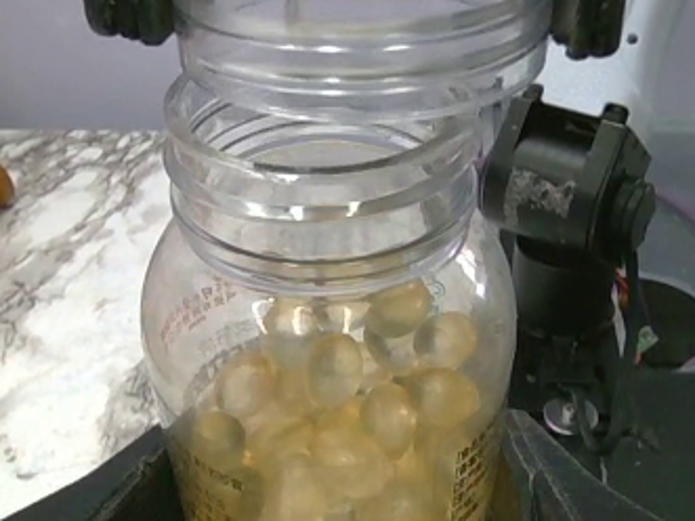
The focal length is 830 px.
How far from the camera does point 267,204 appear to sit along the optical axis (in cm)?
8.3

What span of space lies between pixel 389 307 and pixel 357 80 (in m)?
0.03

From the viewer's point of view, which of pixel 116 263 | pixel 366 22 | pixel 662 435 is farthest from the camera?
pixel 116 263

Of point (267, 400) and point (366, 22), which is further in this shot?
point (267, 400)

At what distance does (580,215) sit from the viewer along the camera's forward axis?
41.6 cm

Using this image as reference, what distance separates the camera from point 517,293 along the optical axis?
49.5 cm

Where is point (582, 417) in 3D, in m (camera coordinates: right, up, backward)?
(0.130, -0.086, -0.443)

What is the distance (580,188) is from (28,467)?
1.089 ft

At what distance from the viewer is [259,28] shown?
0.244 feet

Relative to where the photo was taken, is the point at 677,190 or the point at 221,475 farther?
the point at 677,190

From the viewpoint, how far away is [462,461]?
0.356 feet

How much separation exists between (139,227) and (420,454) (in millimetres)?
563

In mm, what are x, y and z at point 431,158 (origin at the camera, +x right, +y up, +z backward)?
(8, 10, -83)

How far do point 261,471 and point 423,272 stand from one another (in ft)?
0.11

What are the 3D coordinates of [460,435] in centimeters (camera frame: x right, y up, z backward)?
(1.5, -2.3, -10.5)

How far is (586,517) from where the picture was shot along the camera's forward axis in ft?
0.30

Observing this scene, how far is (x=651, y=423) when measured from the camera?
0.45 m

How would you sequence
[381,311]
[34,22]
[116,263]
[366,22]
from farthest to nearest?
1. [34,22]
2. [116,263]
3. [381,311]
4. [366,22]

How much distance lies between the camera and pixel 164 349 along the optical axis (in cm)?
10.2

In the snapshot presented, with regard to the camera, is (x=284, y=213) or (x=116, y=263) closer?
(x=284, y=213)

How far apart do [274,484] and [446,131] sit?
0.05 metres

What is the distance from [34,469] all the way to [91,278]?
173mm

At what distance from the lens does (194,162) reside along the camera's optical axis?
0.08 meters
